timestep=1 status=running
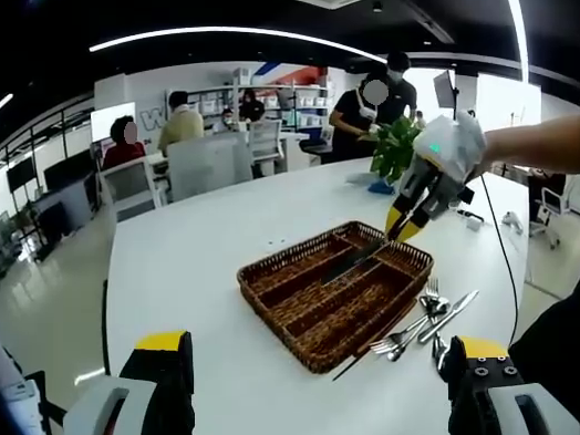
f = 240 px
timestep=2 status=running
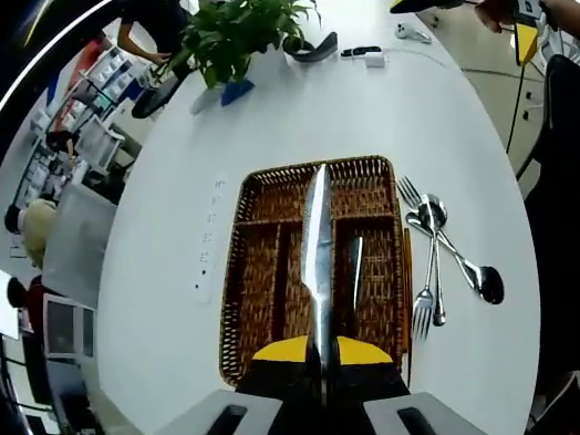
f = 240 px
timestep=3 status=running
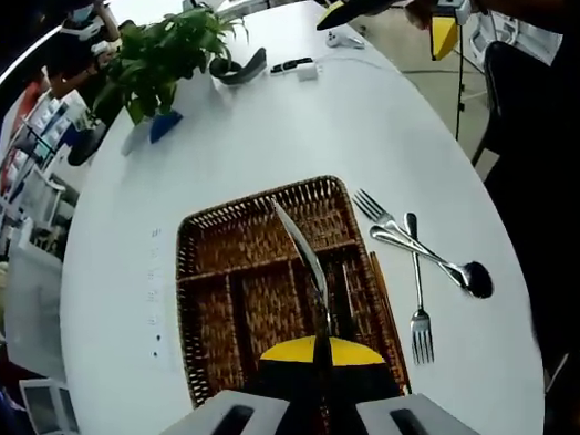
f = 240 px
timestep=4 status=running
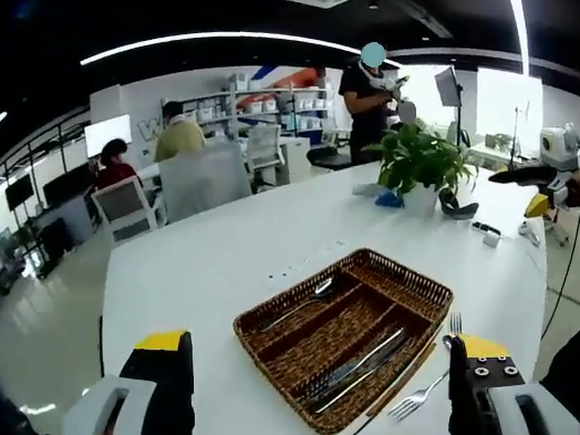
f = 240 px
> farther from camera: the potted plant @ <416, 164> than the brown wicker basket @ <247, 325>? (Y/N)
Y.
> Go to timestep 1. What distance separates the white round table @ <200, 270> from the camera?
52.3 cm.
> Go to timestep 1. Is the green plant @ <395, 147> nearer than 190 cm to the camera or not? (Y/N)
Y.
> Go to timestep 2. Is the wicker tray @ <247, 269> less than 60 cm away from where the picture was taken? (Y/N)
Y.
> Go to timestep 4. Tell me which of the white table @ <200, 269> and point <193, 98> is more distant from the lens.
Point <193, 98>.
